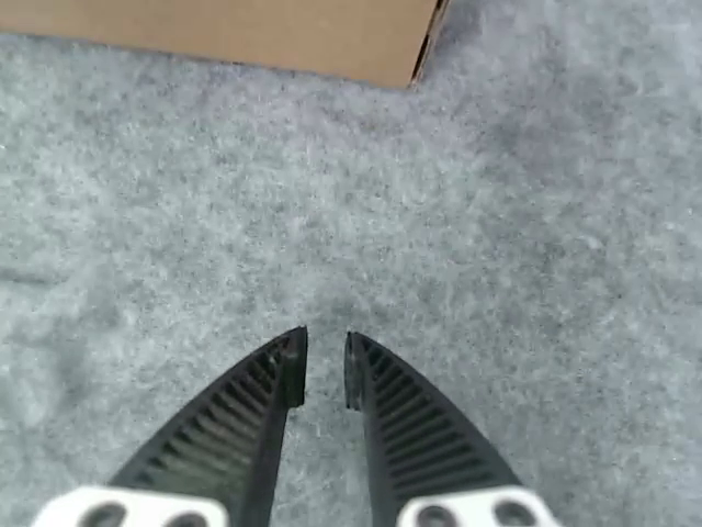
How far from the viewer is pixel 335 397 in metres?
0.14

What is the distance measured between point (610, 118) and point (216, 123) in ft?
0.40

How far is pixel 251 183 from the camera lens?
0.493 feet

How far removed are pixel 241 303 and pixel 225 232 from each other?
2.2 centimetres

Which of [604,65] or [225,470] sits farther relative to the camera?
[604,65]

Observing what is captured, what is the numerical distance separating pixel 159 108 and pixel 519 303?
0.408ft

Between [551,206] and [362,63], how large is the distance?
71 millimetres

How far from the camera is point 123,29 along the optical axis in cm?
14.5

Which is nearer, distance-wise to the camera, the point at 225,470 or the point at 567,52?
the point at 225,470

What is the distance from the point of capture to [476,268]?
0.15m

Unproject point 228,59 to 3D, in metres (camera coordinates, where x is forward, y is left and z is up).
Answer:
(0.154, 0.041, 0.063)

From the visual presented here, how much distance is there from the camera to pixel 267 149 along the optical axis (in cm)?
15.2

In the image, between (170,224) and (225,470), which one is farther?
(170,224)

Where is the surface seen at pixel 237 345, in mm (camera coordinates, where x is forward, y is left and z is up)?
(143, 36, -23)

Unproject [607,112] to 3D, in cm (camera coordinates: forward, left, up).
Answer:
(15.7, -7.8, 4.8)

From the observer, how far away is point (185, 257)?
0.15 m

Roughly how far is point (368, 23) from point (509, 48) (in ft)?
0.18

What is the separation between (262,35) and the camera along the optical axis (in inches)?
5.51

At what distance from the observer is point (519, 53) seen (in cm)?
15.9

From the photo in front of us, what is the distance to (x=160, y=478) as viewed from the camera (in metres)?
0.08

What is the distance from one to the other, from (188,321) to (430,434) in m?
0.08
